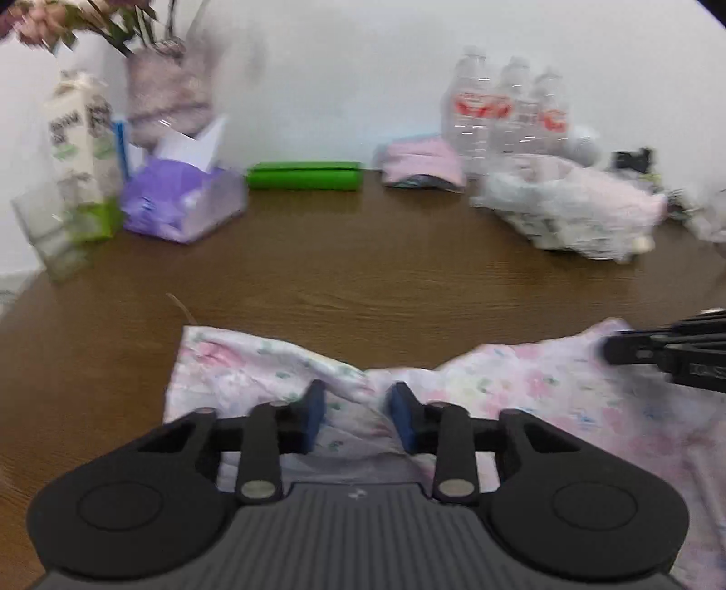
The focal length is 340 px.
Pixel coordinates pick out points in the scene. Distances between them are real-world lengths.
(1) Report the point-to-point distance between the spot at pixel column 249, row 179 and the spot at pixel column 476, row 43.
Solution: 43.1 cm
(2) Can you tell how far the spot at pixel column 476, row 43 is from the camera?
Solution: 40.9 cm
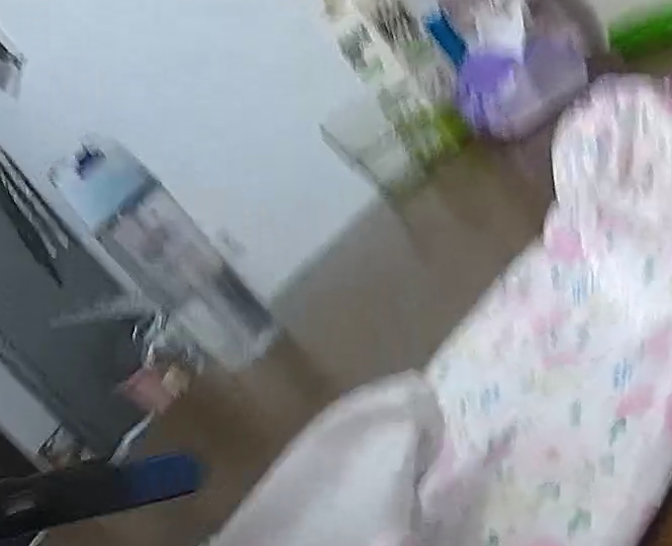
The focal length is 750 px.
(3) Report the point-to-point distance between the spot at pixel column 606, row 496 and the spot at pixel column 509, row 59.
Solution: 58.3 cm
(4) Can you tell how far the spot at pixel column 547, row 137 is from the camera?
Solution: 61.9 cm
